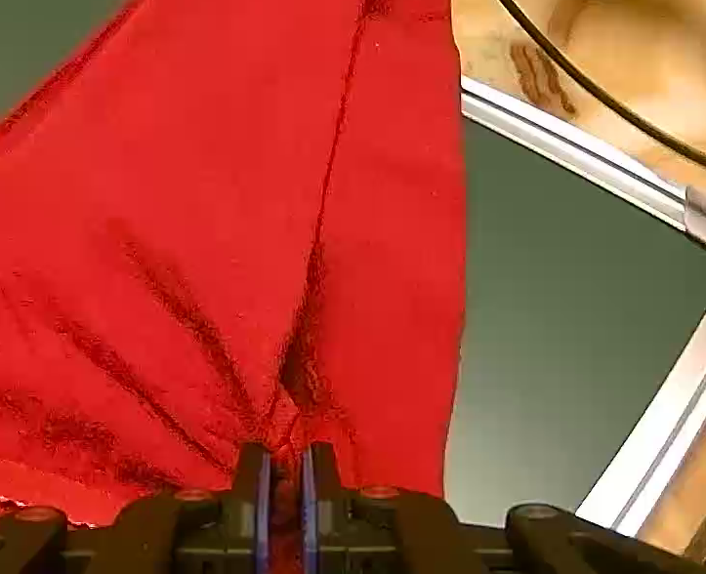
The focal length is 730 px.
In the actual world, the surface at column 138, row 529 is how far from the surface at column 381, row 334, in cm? 12.3 centimetres
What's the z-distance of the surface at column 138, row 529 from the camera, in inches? 3.5 inches
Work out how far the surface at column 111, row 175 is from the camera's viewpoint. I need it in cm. 22.9 centimetres
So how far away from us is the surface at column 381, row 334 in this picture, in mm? 205 millimetres
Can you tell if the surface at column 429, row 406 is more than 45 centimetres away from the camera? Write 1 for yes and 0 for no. 0
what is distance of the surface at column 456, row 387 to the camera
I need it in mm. 200 millimetres
